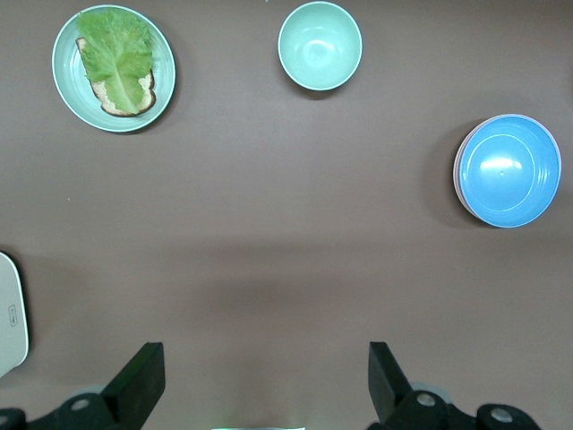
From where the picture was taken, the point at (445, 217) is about 65.2 cm away.
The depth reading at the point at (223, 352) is 68.2 cm.
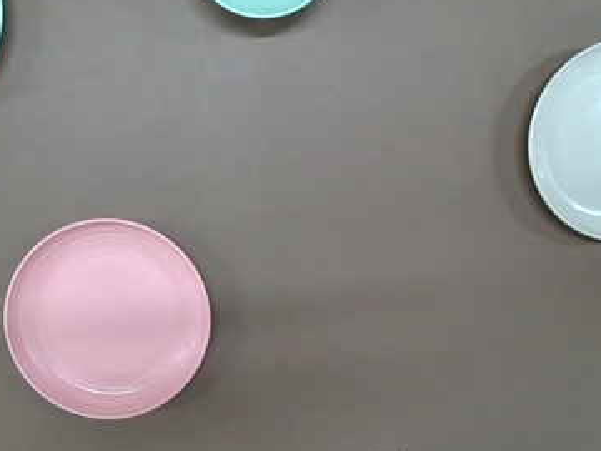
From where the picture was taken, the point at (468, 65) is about 64.5 cm away.
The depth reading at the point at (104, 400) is 61.9 cm.
